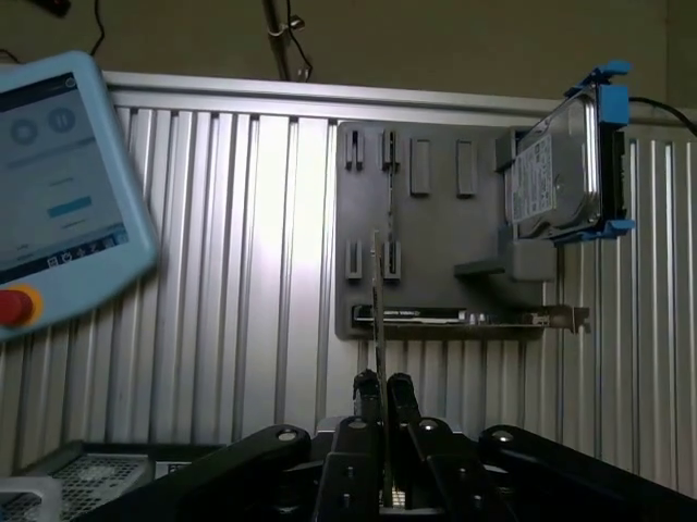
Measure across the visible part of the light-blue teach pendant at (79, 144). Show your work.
True span ≈ 23.2 cm
Edges: (79, 51), (79, 313)
Span in the image = 313 − 51 = 262 px
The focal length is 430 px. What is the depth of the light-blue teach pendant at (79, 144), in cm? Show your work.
Depth = focal length × true span ÷ span in the image = 430 × 23.2 ÷ 262 = 38.1 cm
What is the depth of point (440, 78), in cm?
133.5
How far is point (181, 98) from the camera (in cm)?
42.5
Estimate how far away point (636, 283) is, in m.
0.44
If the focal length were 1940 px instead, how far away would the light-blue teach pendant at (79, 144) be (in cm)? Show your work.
Depth = focal length × true span ÷ span in the image = 1940 × 23.2 ÷ 262 = 171.8 cm
